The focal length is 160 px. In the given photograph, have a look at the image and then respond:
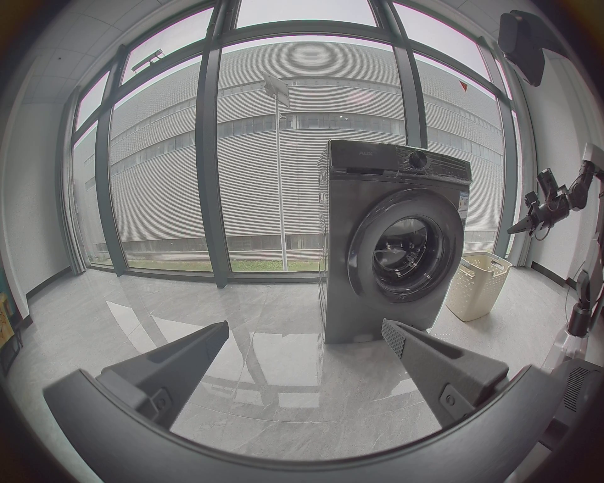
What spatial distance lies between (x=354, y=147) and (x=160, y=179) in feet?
4.881

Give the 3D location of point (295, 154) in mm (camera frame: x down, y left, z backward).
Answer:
(-583, 37, -1022)

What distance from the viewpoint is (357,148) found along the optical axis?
425 millimetres

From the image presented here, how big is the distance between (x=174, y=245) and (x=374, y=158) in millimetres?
1600

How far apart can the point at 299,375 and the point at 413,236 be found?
725 millimetres

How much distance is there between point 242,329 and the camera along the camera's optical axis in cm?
78.7

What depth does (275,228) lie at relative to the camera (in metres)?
1.180

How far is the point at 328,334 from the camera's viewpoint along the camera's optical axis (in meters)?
0.649

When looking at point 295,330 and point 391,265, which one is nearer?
point 391,265

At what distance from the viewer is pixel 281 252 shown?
1.234 metres

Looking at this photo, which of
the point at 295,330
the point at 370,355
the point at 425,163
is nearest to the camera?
the point at 425,163

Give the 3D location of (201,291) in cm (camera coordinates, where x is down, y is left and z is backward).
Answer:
(39.4, 77.5, -111.3)

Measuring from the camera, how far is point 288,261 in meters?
1.253

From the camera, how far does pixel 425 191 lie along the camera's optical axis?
0.455m

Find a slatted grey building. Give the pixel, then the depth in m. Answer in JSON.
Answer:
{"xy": [163, 188], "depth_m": 1.074}

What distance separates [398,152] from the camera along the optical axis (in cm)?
42.3

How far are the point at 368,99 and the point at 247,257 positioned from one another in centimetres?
150.5

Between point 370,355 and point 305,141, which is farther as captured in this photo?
point 305,141
